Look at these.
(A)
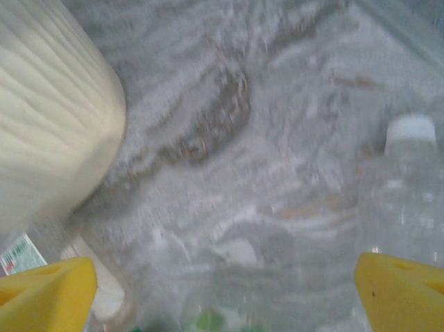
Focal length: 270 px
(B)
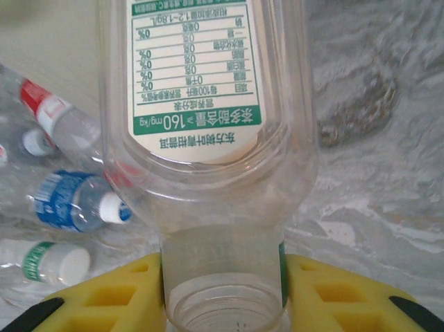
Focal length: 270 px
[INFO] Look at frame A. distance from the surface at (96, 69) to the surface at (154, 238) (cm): 15.4
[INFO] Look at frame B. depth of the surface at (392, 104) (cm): 27.5
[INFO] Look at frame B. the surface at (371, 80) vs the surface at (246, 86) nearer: surface at (246, 86)
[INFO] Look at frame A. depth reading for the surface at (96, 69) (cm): 22.8
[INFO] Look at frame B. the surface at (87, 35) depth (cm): 13.4
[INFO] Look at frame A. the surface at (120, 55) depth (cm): 30.7
